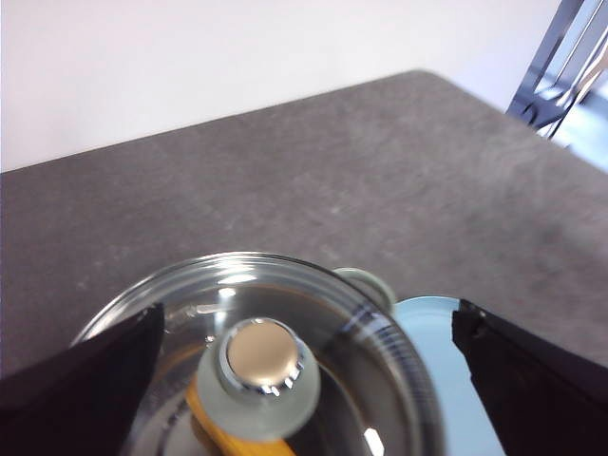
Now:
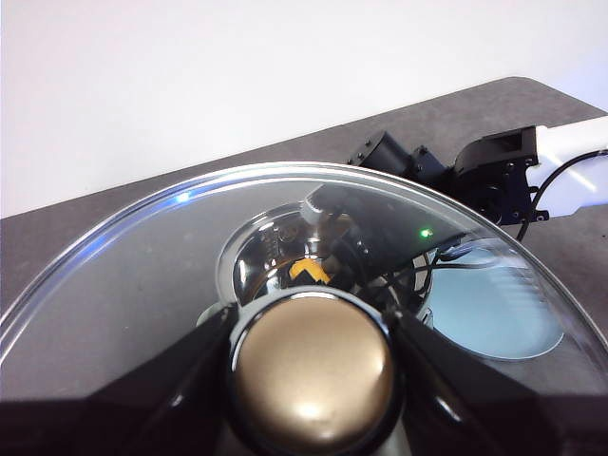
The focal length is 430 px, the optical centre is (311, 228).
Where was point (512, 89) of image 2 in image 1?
[422, 85]
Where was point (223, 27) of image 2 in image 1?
out of view
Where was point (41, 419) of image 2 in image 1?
on the gripper
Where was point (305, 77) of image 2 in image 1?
[187, 49]
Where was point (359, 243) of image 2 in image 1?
out of view
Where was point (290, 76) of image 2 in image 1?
[165, 46]
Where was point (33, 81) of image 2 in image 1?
out of view
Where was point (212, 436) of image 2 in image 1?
on the gripper
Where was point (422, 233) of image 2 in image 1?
out of view
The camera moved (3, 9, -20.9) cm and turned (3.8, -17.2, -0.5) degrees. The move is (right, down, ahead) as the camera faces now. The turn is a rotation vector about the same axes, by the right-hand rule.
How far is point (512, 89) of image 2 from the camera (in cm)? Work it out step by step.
Same point in image 1: (422, 85)
Lens distortion: small
With the camera's turn undone = (422, 85) rotated by (-3.8, 17.2, 0.5) degrees = (573, 101)
Disparity in x = 573 - 512 = 61 px
Pixels from centre = 573 - 311 = 262 px
Depth = (focal length * move right - pixels from centre * move ahead) / disparity = (430 * 3 - 262 * (-20.9)) / 61 = (1290 - (-5475.8)) / 61 = 6765.8 / 61 = 110.9 cm
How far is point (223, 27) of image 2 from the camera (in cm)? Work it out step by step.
Same point in image 1: out of view, so can't triangulate
Estimated depth ≈ 75.0 cm
